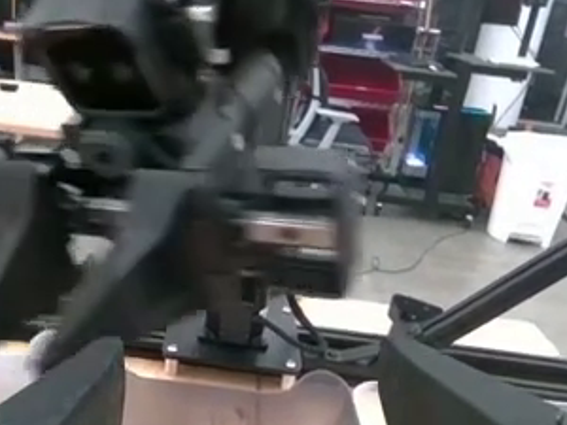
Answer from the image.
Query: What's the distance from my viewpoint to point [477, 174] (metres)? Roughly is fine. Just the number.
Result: 3.9
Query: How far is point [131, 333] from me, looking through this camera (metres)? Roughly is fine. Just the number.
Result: 0.2
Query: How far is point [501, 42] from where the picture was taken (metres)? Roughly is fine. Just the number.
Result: 3.9
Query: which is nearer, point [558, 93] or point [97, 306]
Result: point [97, 306]
